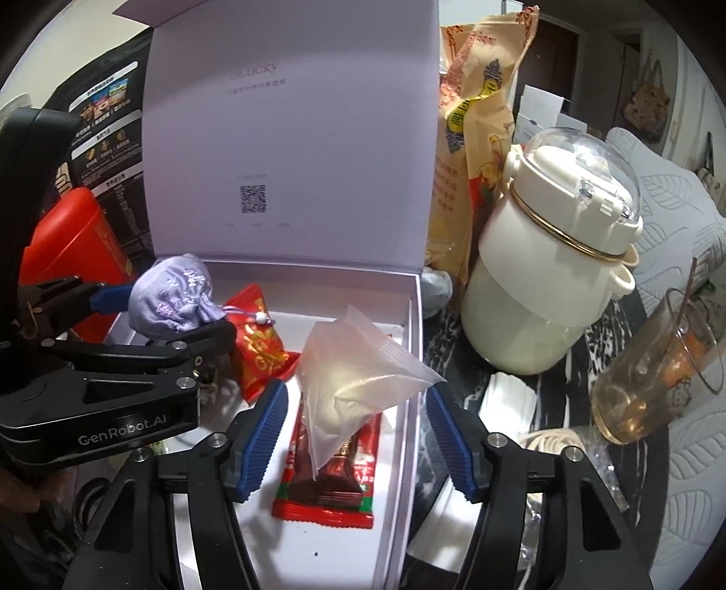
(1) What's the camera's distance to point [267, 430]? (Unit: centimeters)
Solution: 8.7 cm
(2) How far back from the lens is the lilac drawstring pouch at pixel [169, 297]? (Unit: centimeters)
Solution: 13.3 cm
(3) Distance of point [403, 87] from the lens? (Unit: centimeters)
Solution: 11.8 cm
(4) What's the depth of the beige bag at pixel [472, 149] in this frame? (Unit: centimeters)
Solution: 12.6 cm
